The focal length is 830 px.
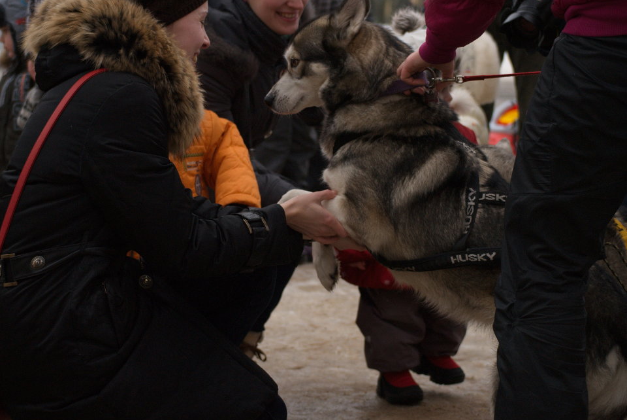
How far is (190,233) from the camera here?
2158 mm

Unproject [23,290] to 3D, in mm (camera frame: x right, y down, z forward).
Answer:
(-727, 201, 2058)

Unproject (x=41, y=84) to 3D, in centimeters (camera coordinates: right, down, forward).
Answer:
(-75, -35, 228)

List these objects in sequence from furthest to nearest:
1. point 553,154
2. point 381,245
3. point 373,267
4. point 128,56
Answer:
point 373,267
point 381,245
point 128,56
point 553,154

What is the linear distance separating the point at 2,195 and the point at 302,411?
1544 mm

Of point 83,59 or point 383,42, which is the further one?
point 383,42

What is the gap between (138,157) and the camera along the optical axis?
2.07 m

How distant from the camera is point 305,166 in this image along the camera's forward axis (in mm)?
5808

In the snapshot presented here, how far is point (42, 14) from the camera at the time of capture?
2.31 metres

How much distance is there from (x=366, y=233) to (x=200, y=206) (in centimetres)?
60

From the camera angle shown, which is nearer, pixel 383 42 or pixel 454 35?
pixel 454 35

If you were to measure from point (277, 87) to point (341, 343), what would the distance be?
155 cm

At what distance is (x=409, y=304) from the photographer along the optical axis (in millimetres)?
3292

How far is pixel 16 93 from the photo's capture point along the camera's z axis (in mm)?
4734

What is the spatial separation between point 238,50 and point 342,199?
968 mm

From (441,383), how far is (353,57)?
1.44m

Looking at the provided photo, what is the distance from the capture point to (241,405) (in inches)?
87.6

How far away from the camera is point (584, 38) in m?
1.75

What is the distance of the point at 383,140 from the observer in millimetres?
2702

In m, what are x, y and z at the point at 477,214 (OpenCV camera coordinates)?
(0.51, 0.01, 2.60)

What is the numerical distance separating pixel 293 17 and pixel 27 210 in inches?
69.2

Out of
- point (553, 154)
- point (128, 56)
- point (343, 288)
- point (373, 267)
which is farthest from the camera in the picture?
point (343, 288)
